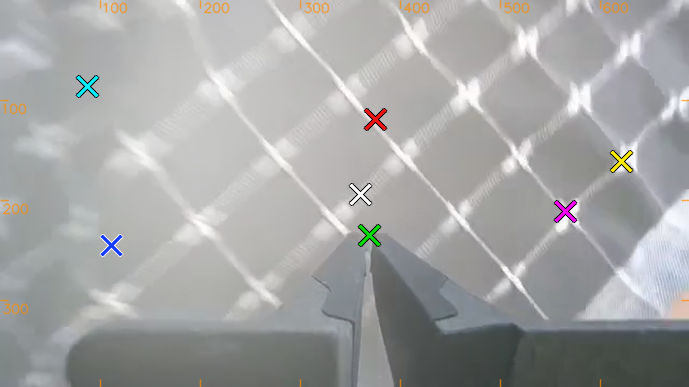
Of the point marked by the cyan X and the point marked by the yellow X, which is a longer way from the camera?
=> the point marked by the yellow X
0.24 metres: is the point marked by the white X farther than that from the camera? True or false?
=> false
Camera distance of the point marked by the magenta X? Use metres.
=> 0.140 metres
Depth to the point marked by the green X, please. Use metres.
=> 0.129 metres
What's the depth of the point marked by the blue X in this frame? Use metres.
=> 0.118 metres
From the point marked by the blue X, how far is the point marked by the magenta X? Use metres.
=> 0.170 metres
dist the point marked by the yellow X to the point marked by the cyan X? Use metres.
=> 0.205 metres
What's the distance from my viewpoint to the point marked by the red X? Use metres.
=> 0.131 metres
